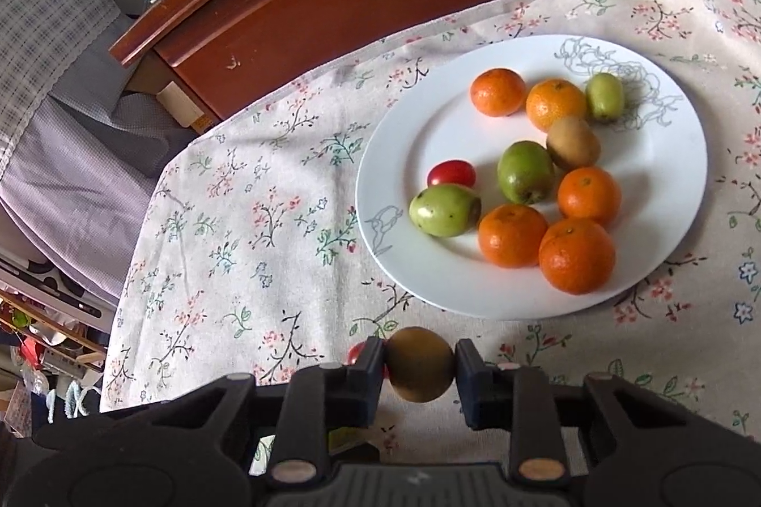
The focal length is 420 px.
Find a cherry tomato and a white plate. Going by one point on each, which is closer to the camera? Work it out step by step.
Cherry tomato: at (451, 173), depth ~ 22.6 cm
White plate: at (677, 185), depth ~ 17.5 cm
Comparison: 17.5 < 22.6
Answer: white plate
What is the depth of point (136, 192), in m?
0.522
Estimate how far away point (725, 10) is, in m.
0.175
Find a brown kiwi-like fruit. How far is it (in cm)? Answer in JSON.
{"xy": [421, 372], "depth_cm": 12.9}
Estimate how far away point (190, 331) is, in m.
0.288
